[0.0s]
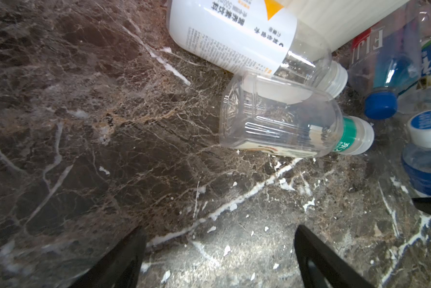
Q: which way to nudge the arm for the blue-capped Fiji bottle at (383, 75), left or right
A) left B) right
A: B)
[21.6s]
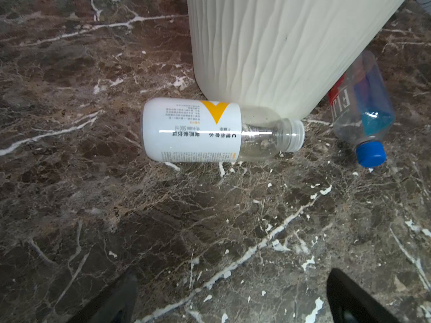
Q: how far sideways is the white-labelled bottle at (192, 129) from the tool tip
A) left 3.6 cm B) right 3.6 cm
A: A)
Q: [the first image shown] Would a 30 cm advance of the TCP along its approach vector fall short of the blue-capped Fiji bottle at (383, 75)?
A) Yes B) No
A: B)
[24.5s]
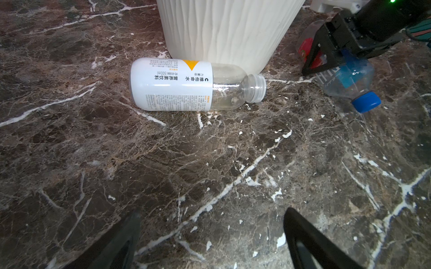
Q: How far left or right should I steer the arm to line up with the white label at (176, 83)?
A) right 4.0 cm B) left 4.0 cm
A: B)
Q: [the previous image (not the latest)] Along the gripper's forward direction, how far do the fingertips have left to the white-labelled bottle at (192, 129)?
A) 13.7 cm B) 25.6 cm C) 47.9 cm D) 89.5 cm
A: A)
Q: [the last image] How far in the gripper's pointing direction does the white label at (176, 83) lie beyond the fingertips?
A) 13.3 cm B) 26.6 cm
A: A)
